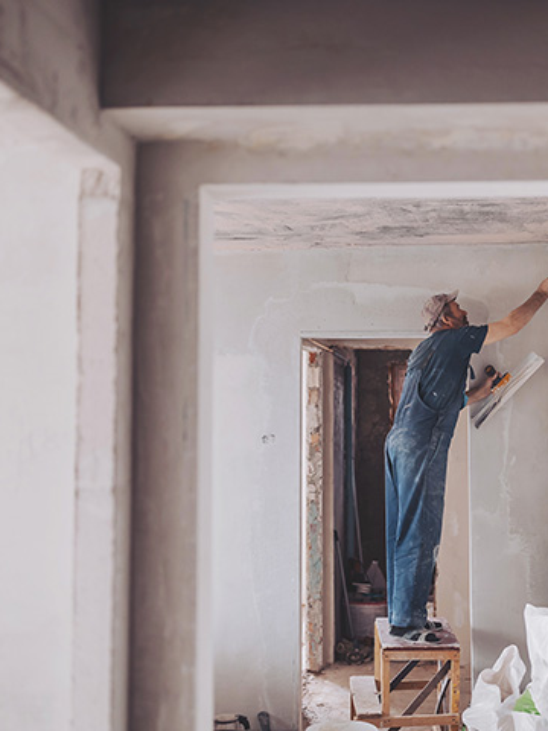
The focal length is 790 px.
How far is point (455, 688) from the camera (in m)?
3.78
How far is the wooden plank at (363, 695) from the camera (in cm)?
394.7
